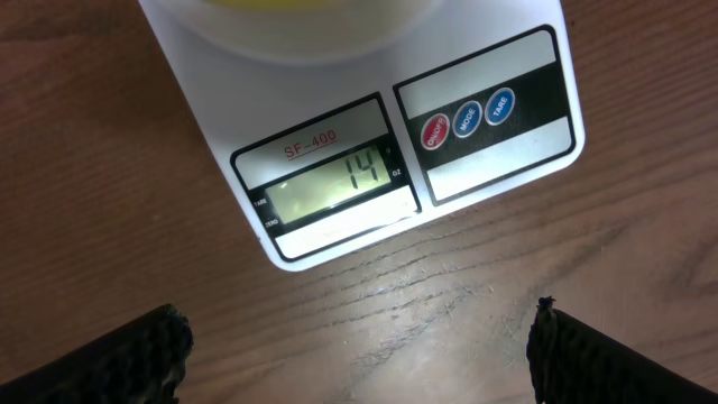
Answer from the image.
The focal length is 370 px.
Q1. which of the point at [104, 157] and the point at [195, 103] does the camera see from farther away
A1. The point at [104, 157] lies farther out.

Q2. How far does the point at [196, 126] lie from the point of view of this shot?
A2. Around 170mm.

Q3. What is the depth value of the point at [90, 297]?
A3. 187mm.

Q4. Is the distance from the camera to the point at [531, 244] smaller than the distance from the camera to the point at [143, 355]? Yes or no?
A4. no

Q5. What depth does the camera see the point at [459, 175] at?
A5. The depth is 161mm.

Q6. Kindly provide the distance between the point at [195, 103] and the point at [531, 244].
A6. Roughly 169mm in a straight line.

